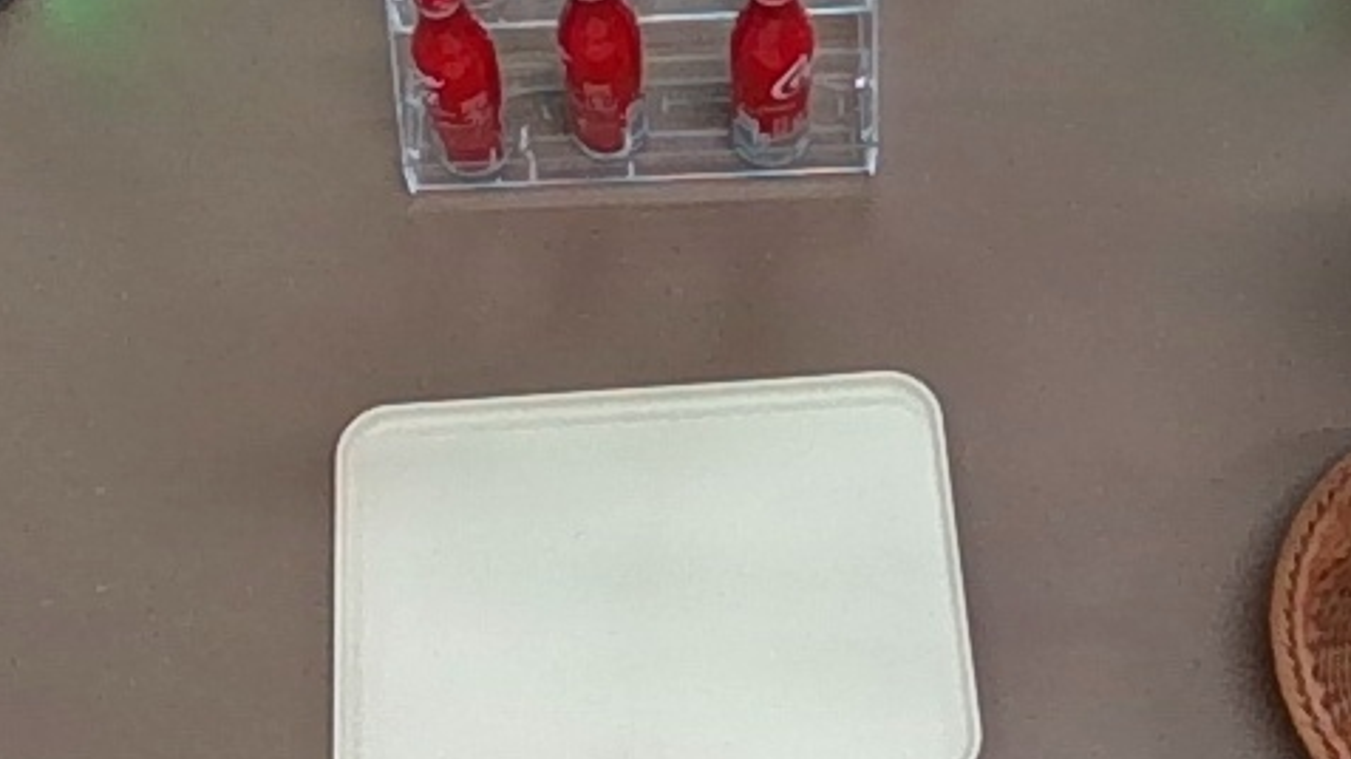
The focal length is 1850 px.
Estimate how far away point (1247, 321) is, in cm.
117.2
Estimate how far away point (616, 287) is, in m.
1.202
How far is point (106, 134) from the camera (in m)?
1.271
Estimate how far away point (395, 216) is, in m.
1.232
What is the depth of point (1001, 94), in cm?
124.3
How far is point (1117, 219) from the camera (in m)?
1.206
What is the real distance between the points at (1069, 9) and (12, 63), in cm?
73.7
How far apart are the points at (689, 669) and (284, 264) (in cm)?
38.9
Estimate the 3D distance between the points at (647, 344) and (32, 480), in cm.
40.0
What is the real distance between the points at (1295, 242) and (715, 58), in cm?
39.9
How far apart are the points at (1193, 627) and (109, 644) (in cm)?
65.5
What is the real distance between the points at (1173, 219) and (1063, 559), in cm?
25.0
